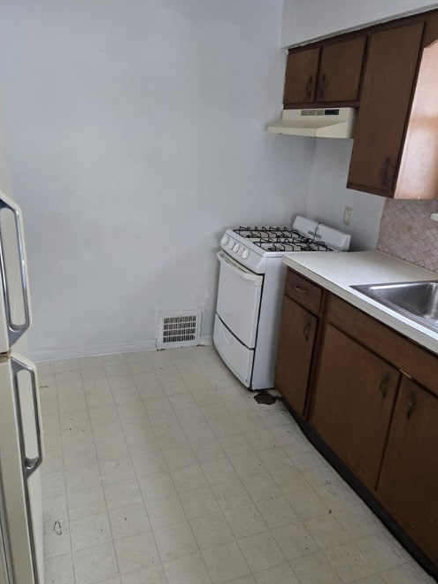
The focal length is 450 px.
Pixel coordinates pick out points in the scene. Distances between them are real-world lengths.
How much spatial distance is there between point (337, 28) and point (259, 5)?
723 mm

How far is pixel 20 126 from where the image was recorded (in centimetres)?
255

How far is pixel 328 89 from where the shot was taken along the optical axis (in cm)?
250

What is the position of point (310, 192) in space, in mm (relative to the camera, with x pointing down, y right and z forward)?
(-739, 677, 3277)

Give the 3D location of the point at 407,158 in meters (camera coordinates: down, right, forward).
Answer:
(-0.62, 0.88, 2.04)

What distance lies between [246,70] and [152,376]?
210 cm

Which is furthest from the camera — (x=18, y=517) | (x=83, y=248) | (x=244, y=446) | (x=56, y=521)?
(x=83, y=248)

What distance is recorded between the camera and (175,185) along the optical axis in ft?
9.74

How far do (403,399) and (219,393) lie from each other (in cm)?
133

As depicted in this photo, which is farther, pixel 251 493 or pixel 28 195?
pixel 28 195

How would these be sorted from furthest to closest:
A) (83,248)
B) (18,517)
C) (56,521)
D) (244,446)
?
(83,248), (244,446), (56,521), (18,517)

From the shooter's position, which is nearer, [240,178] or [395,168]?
[395,168]

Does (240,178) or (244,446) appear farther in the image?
(240,178)

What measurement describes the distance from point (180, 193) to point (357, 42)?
4.49 feet

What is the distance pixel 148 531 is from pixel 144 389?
105 centimetres

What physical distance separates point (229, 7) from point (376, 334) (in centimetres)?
223

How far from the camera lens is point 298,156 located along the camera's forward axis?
3.18 metres

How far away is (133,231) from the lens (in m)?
2.97

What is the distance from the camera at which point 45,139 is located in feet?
8.58

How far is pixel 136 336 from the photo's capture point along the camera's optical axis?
10.5 feet

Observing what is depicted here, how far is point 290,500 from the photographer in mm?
2002

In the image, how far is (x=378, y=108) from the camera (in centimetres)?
213

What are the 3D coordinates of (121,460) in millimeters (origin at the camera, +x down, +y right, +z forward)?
(821, -473, 2190)
